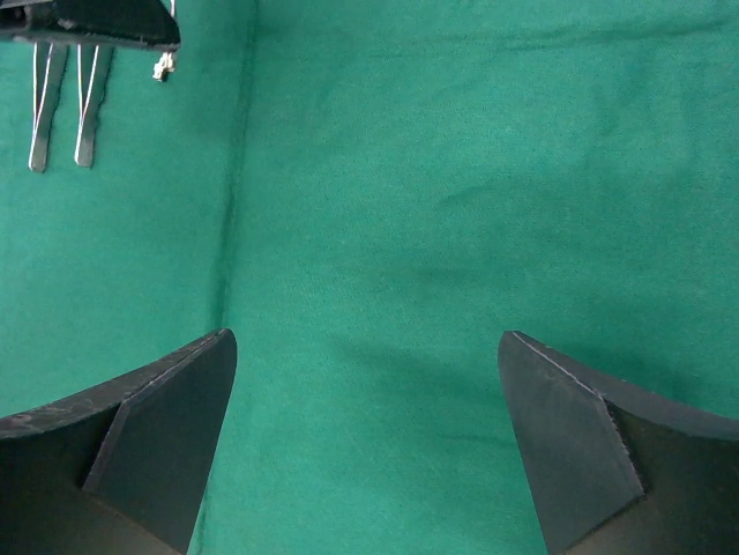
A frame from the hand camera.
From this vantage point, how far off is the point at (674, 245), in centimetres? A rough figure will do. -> Roughly 19 centimetres
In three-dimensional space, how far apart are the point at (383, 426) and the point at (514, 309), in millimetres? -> Roughly 86 millimetres
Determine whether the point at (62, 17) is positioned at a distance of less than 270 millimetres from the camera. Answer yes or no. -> Yes
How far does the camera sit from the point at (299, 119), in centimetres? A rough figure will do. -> Roughly 24 centimetres
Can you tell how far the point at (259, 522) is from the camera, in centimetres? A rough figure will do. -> Roughly 25 centimetres
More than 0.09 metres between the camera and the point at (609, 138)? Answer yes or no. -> Yes
